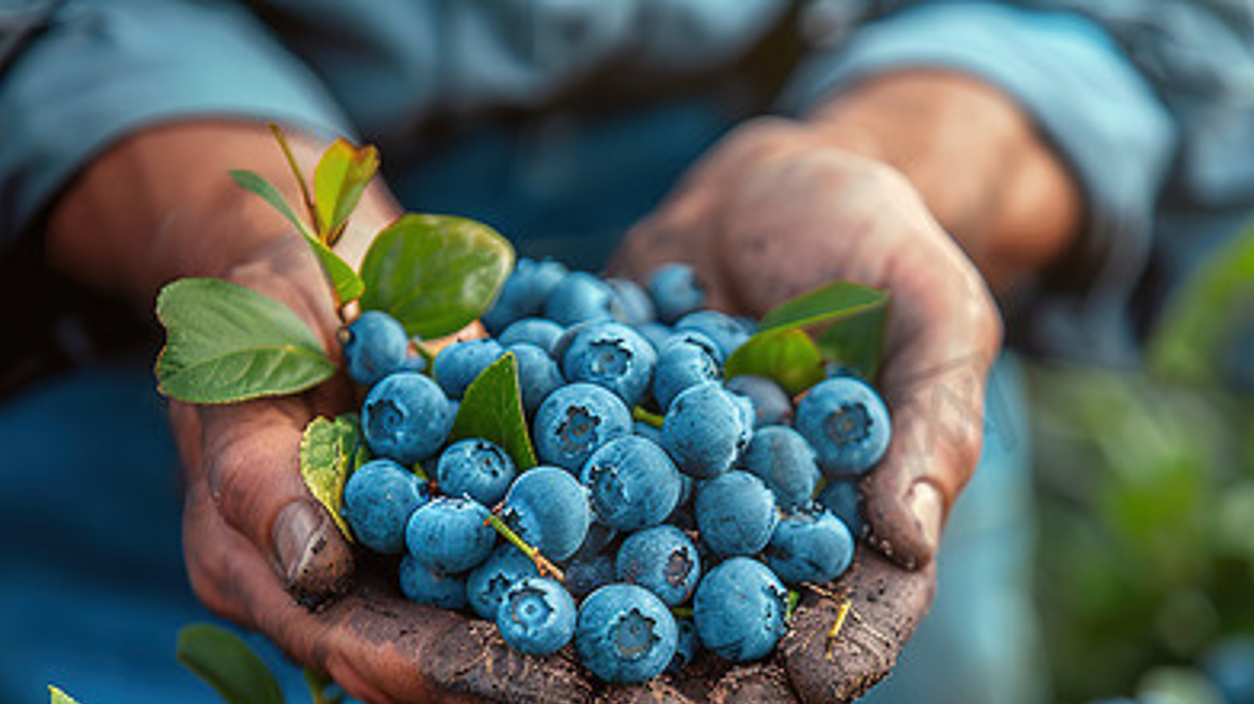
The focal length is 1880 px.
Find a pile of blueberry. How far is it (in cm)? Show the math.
Location: (612, 472)
Edge pixels: (363, 433), (855, 510)
Size in the image = √((855 - 363)² + (510 - 433)²) = 498 px
True size ≈ 10.0 cm
Depth = focal length · true size / size in the image = 1880 · 10.0 / 498 = 37.8 cm
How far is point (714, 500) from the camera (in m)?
0.378
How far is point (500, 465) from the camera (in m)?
0.372
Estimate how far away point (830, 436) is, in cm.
40.2
